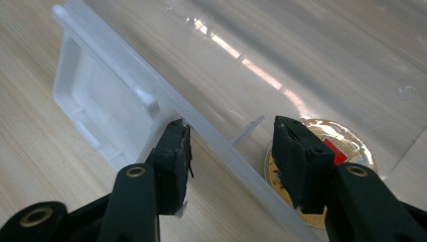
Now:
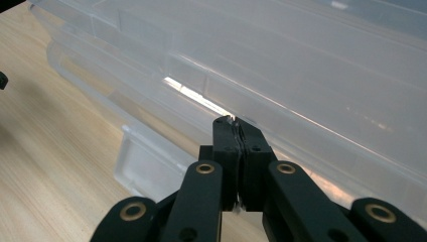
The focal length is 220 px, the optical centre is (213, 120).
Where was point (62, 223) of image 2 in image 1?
[39, 151]
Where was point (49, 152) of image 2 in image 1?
[20, 62]
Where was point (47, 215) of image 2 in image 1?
[20, 140]
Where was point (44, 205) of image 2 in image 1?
[16, 127]
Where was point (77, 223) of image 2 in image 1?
[56, 153]
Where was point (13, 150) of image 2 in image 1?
out of view
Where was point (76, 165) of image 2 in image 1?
[53, 82]
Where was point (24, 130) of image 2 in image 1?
out of view
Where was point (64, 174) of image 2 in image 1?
[40, 92]
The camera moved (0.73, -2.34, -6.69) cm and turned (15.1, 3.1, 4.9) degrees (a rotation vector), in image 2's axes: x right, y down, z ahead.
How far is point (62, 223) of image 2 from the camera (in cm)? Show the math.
Same point in image 1: (39, 151)
Lens distortion: small
With the camera's turn undone = (39, 151) rotated by (-15.1, -3.1, -4.9) degrees = (8, 235)
Shift in x = 8 - 62 = -54 px
Pixels from centre = 8 - 213 = -205 px
Depth = (focal length * move right - pixels from centre * move ahead) / shift = (220 * 0.73 - (-205) * (-6.69)) / (-54) = (160.6 - 1371.45) / (-54) = -1210.85 / (-54) = 22.4 cm
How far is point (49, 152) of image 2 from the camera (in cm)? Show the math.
Same point in image 1: (20, 62)
Lens distortion: small
With the camera's turn undone = (20, 62) rotated by (-15.1, -3.1, -4.9) degrees = (1, 137)
Shift in x = 1 - 49 = -48 px
Pixels from centre = 1 - 213 = -212 px
Depth = (focal length * move right - pixels from centre * move ahead) / shift = (220 * 0.73 - (-212) * (-6.69)) / (-48) = (160.6 - 1418.28) / (-48) = -1257.68 / (-48) = 26.2 cm
